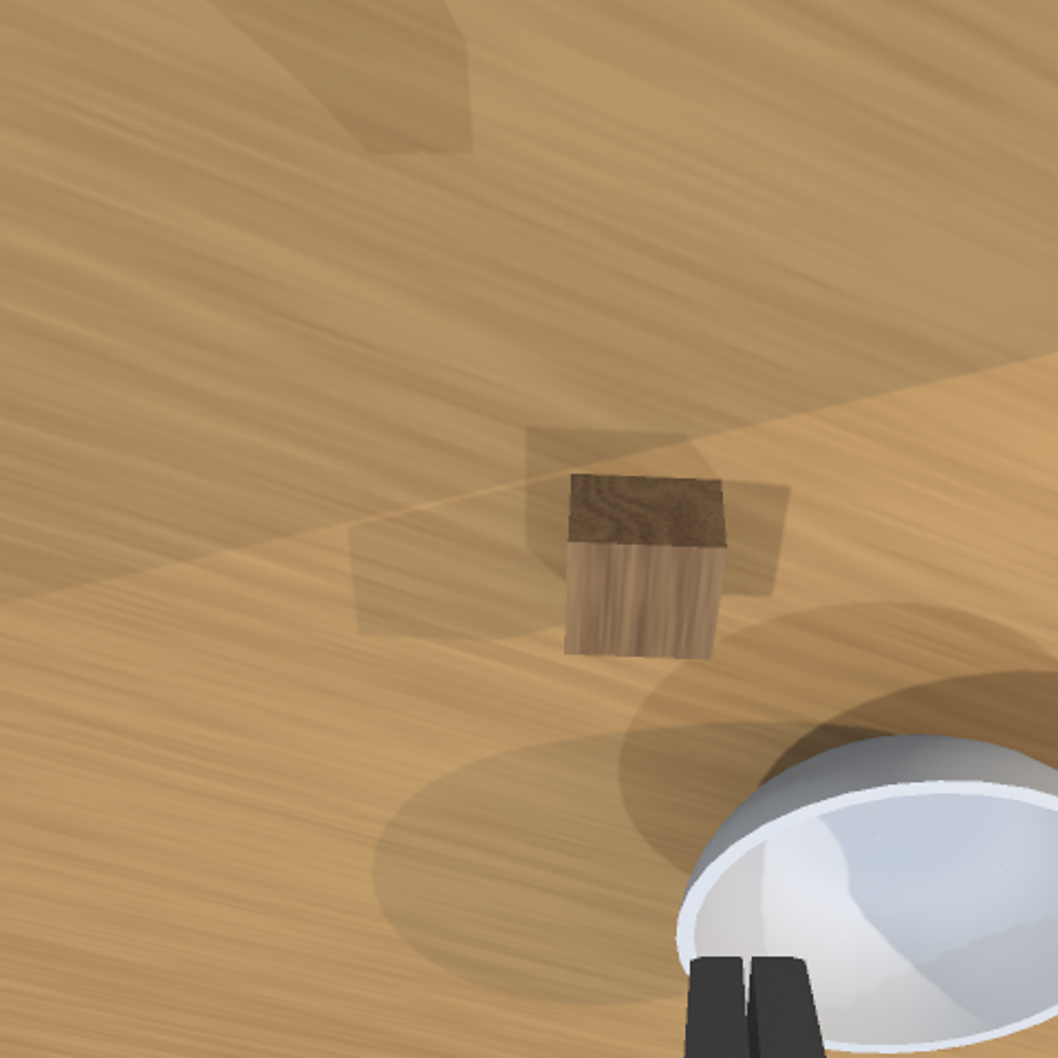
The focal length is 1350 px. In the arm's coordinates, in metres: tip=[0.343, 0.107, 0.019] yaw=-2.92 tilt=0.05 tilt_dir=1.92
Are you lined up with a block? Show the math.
Block: pixel (644, 567)
Going straight down, the gripper lands at: (706, 460)
Gap right in the picture: about -0.010 m
Gap up in the picture: about -0.007 m
Picture right, in the arm's axes = (cos(yaw), sin(yaw)) = (cos(-2.92), sin(-2.92)) = (-0.976, -0.220)
Picture up, in the arm's axes = (-sin(yaw), cos(yaw)) = (0.220, -0.976)
Move = gap right * picture right + gap up * picture up = -0.010 * (-0.976, -0.220) + (-0.007) * (0.220, -0.976) = (0.008, 0.009) m
Goal = tip + move = (0.343, 0.107) + (0.008, 0.009) = (0.351, 0.116) m
Length of the move = sqrt(0.008^2 + 0.009^2) = 0.012 m
Lined up (within 0.02 m)? 0.012 < 0.02, so yes
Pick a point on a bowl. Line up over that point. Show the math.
Bowl: pixel (924, 891)
Going straight down, the gripper lands at: (706, 460)
Gap right in the picture: about 0.044 m
Gap up in the picture: about -0.100 m
Picture right, in the arm's axes = (cos(yaw), sin(yaw)) = (cos(-2.92), sin(-2.92)) = (-0.976, -0.220)
Picture up, in the arm's axes = (-sin(yaw), cos(yaw)) = (0.220, -0.976)
Move = gap right * picture right + gap up * picture up = 0.044 * (-0.976, -0.220) + (-0.100) * (0.220, -0.976) = (-0.065, 0.088) m
Goal = tip + move = (0.343, 0.107) + (-0.065, 0.088) = (0.278, 0.195) m
Length of the move = sqrt((-0.065)^2 + 0.088^2) = 0.109 m
Lined up before moving (within 0.02 m)? 0.109 >= 0.02, so no
